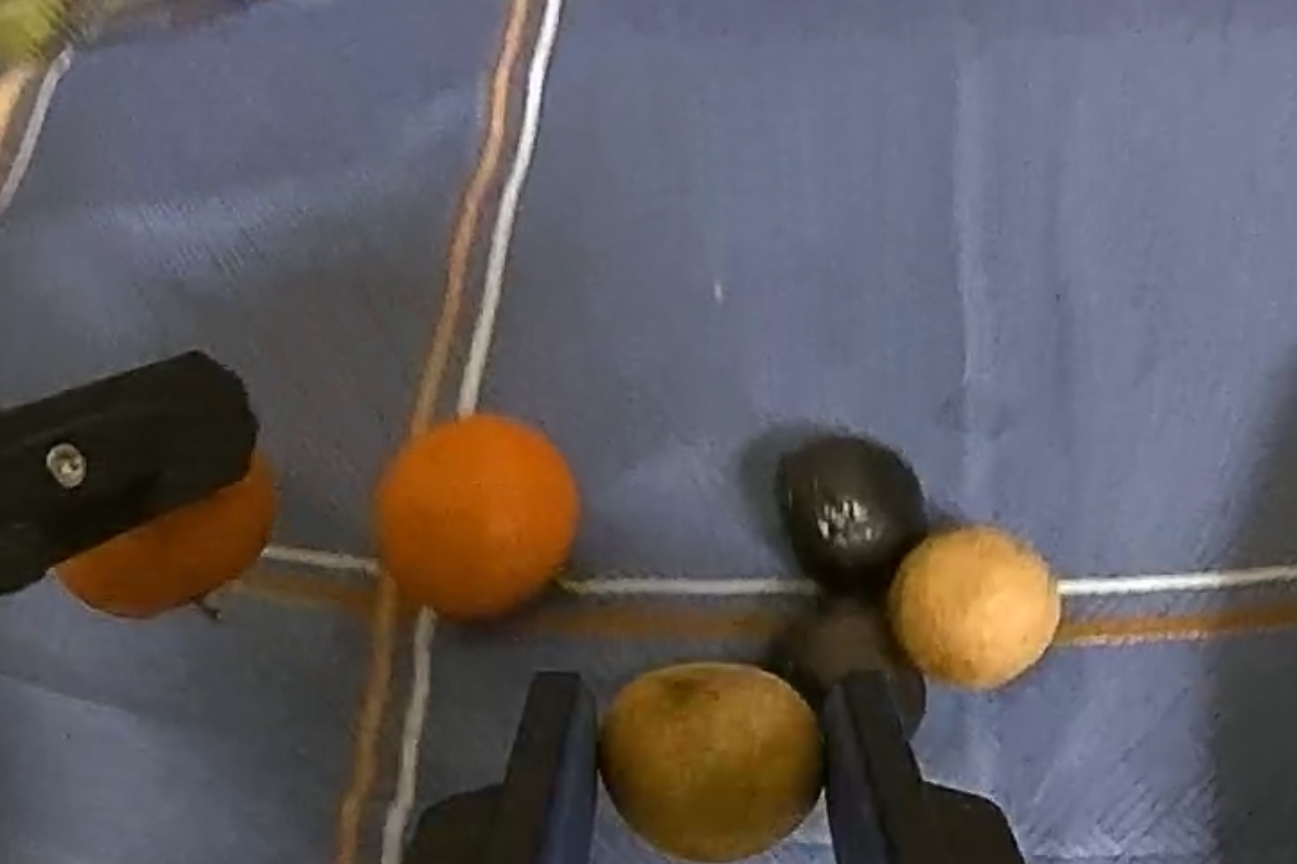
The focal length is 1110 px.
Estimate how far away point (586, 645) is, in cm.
19.5
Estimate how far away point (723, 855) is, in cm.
11.9
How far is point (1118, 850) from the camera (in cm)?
15.6
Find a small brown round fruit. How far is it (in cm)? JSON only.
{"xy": [706, 748], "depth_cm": 11.7}
